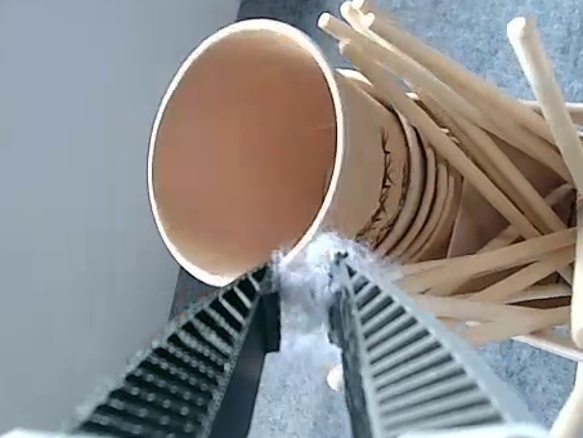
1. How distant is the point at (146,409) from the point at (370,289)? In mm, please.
50 millimeters or so.
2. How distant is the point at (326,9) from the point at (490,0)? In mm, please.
135 millimeters or so.
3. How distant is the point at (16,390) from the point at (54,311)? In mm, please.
60 millimeters or so.
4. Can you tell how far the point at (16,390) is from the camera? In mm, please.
Roughly 427 millimeters from the viewpoint.
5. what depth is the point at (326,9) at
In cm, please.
45.1 centimeters from the camera.
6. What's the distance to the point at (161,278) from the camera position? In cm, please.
I'd say 51.0 centimeters.
